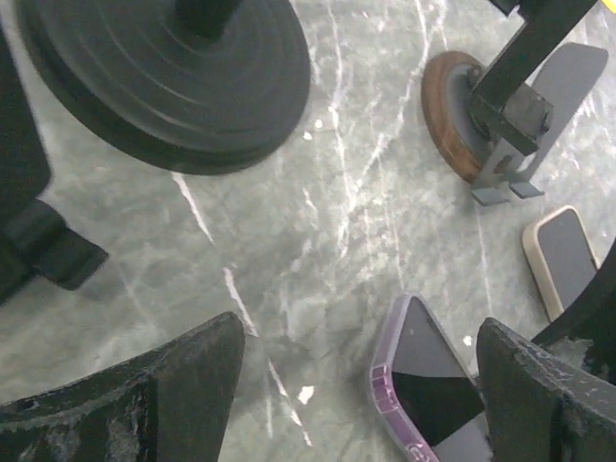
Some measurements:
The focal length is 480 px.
Going straight to the phone at <559, 253> from the wooden disc at <461, 159>, does the wrist move toward the image's left or right side? right
If the phone at <559, 253> is tapped gently on its left side as the camera sees it, so it shifts a bit, are the wooden disc at <461, 159> and the phone at <559, 253> closer together or further apart afterwards? further apart
